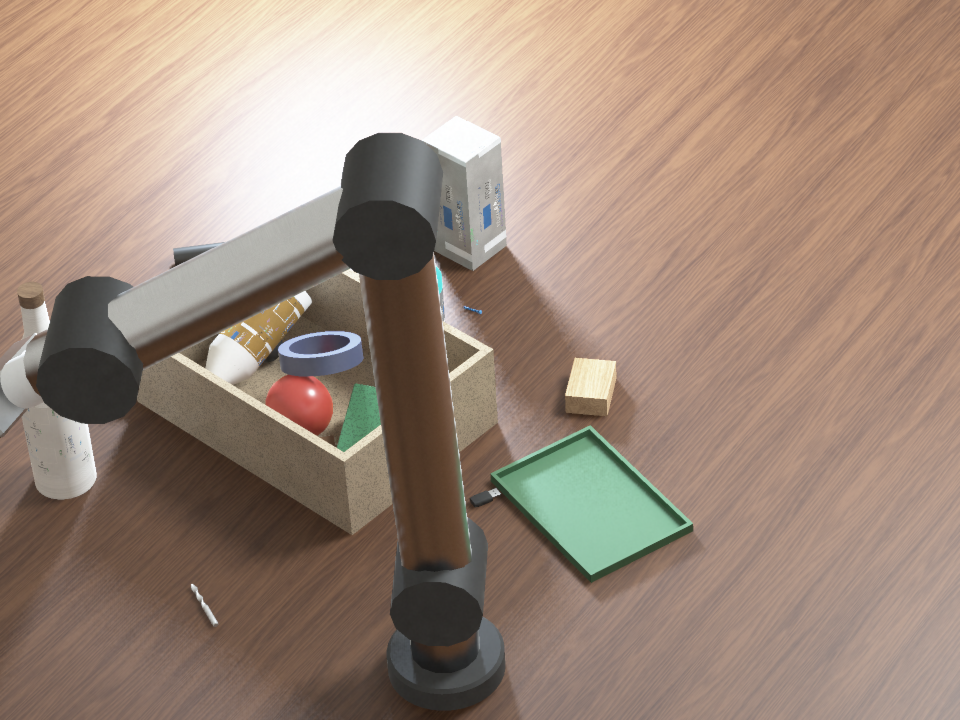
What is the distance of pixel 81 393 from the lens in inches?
119.60

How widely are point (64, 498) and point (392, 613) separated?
57.1 centimetres

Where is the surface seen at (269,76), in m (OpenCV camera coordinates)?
(-0.302, -0.406, 4.390)

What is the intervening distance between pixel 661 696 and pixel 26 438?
84.5cm

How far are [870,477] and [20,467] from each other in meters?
1.04

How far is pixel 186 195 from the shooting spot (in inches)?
164.90

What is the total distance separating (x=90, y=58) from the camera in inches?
175.07

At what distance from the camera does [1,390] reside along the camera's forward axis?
3147 mm

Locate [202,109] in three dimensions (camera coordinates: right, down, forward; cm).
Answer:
(-39.3, -35.5, 433.8)

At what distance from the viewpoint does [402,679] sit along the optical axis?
3440 millimetres

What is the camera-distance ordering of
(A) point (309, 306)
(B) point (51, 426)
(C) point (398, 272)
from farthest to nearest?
(A) point (309, 306), (B) point (51, 426), (C) point (398, 272)

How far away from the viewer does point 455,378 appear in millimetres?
3692

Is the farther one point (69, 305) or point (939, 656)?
point (939, 656)

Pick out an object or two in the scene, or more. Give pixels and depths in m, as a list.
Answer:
- bottle [253,340]: 3.818 m

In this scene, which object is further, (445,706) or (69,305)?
(445,706)

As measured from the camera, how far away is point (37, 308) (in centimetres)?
357.5

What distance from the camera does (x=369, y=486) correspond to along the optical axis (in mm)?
3651

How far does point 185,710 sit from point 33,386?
1.765 ft
